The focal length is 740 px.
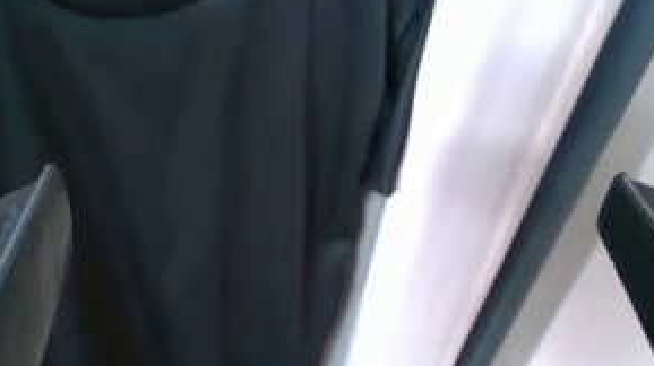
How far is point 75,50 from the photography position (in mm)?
514

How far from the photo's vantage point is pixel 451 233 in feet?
2.259

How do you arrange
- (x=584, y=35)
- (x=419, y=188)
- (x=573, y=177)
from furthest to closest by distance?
(x=419, y=188), (x=584, y=35), (x=573, y=177)

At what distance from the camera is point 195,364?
780mm

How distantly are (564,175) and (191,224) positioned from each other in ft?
1.350

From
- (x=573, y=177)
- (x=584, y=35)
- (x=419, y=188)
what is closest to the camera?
(x=573, y=177)

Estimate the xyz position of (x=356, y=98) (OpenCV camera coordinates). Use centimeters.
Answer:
(2.2, -6.9, 60.6)

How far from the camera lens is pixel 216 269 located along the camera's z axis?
729mm

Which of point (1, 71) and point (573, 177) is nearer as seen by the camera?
point (573, 177)

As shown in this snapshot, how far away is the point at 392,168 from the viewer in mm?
642

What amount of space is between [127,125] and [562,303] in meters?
0.375

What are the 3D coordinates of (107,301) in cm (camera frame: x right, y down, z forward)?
(-21.5, 11.5, 69.1)

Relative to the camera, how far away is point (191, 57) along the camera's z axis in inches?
21.62

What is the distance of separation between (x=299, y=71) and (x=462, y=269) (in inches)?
9.78

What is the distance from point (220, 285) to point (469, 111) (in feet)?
1.022

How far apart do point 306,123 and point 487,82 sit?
0.512ft

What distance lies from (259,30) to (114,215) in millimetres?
211

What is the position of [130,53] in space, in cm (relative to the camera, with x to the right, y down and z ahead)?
(-14.4, -9.5, 52.9)

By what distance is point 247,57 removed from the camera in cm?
57.0

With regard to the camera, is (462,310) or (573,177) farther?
(462,310)

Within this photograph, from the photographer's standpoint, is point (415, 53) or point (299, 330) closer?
point (415, 53)

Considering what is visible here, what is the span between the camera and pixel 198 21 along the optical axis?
0.532 m

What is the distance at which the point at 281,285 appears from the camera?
763 mm
